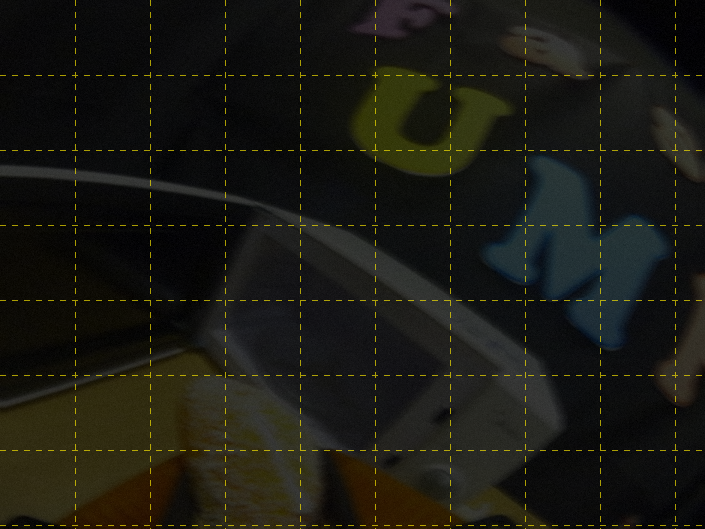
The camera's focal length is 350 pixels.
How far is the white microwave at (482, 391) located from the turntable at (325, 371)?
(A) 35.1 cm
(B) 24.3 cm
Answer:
B
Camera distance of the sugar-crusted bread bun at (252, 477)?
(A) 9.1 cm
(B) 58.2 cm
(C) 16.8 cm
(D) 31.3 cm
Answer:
A
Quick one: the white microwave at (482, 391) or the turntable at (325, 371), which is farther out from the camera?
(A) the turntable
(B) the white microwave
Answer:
A
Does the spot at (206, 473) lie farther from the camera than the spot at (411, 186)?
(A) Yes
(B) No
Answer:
B
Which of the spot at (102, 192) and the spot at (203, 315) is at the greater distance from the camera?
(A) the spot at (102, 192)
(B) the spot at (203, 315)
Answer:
B
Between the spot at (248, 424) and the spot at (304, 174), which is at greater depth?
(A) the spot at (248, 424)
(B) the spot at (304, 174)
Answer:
B
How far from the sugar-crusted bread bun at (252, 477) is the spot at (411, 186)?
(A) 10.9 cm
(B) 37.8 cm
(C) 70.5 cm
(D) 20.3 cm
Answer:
C
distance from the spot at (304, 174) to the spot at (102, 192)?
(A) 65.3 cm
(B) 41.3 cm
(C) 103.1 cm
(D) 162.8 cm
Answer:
A
